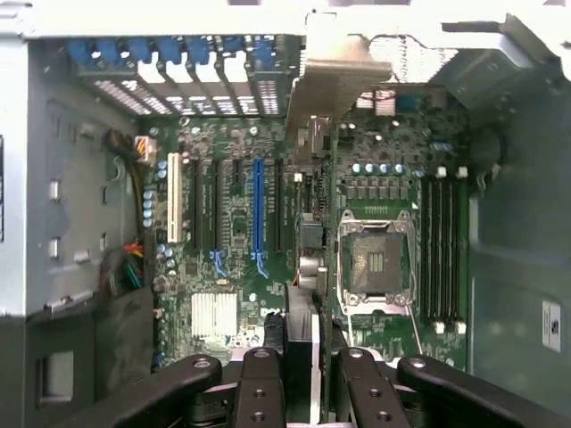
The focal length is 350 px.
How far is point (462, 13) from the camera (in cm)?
21.1
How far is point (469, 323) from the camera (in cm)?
33.8
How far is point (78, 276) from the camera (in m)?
0.26
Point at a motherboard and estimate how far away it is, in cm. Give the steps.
Pixel: (235, 209)
Edges: (149, 231), (467, 231)
Span in pixels = 467 - 149 = 318 px
Actual span: about 31.4 cm
Distance from the camera = focal length * actual span / span in pixels = 350 * 31.4 / 318 = 34.6 cm
